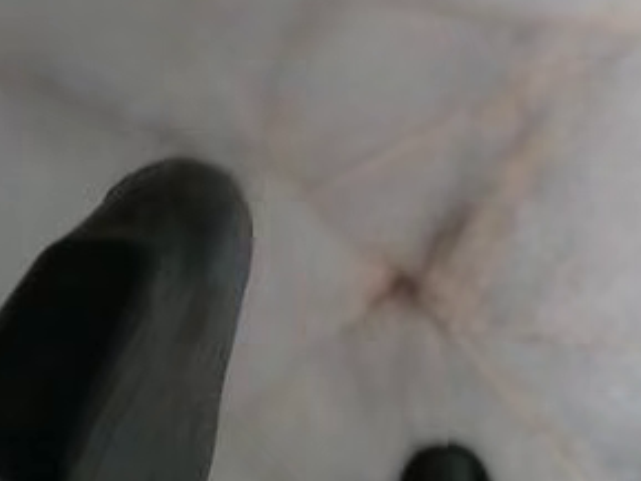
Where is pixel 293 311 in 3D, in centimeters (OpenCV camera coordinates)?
(-1.8, 5.2, 67.2)

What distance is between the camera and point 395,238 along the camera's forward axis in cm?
66.5

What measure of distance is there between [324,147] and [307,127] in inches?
0.85

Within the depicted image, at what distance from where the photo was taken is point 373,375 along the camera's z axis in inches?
25.90

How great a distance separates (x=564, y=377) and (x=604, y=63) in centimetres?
23.8

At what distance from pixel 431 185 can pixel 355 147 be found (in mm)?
64

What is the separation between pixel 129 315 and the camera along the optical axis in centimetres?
7.2

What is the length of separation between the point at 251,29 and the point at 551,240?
295 millimetres

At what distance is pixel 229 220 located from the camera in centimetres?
9.7

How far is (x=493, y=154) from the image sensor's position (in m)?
0.660

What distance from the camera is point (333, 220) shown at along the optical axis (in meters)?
0.675

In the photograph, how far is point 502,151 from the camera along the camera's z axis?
659 mm

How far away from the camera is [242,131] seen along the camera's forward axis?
27.68 inches

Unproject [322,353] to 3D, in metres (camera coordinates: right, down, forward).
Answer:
(0.003, 0.082, 0.665)

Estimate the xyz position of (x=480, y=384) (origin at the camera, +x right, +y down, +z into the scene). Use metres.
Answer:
(0.116, 0.104, 0.645)

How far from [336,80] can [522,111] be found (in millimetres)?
146

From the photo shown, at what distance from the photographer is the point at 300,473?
661mm

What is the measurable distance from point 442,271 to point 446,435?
0.382 feet
